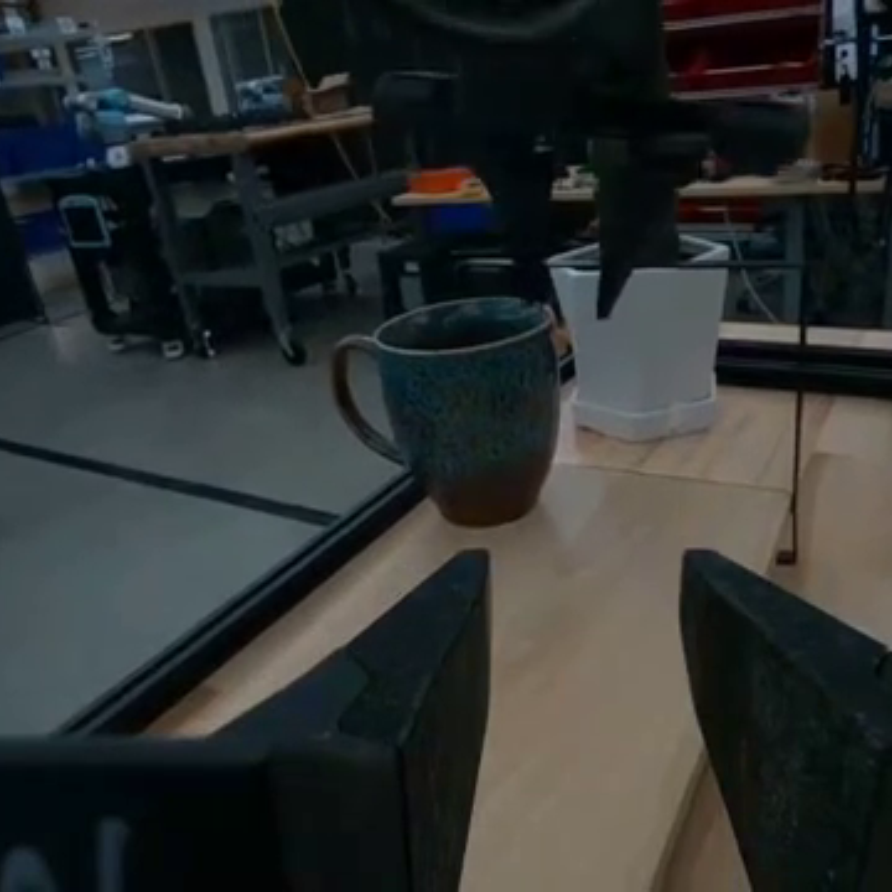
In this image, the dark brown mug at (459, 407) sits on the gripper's left.
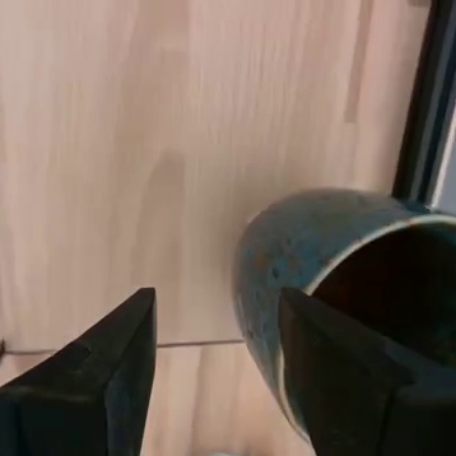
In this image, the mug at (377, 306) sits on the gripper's right.
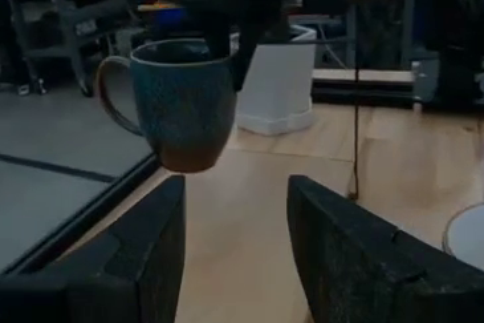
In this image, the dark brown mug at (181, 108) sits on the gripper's left.
